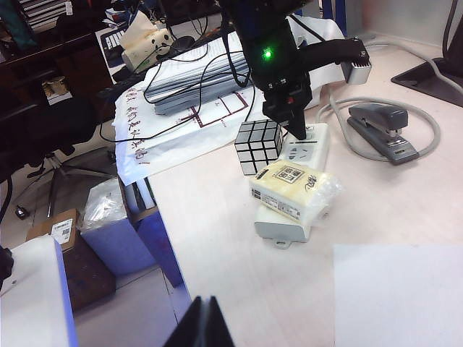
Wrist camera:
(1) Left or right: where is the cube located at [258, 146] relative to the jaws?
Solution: Right
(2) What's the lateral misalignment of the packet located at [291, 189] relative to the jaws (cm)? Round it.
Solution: Right: 6cm
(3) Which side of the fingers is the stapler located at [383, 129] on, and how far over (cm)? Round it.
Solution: Right: 19cm
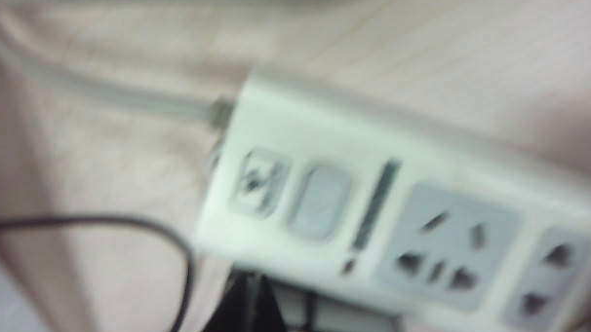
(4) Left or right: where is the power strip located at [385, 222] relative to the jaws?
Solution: Right
